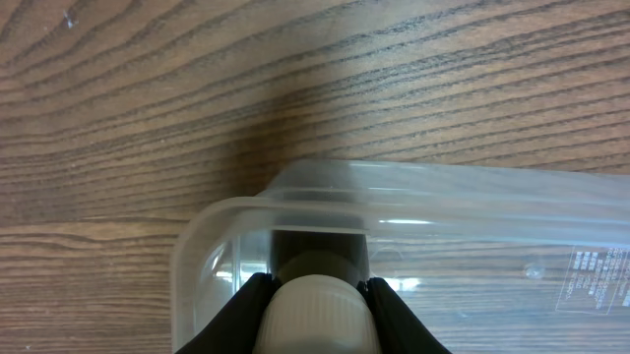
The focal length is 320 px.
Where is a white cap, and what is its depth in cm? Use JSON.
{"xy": [318, 321], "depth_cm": 6.8}
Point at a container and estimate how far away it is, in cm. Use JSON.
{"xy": [499, 241], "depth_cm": 17.7}
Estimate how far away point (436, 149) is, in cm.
16.5
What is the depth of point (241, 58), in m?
0.16
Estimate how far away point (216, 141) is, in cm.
16.8
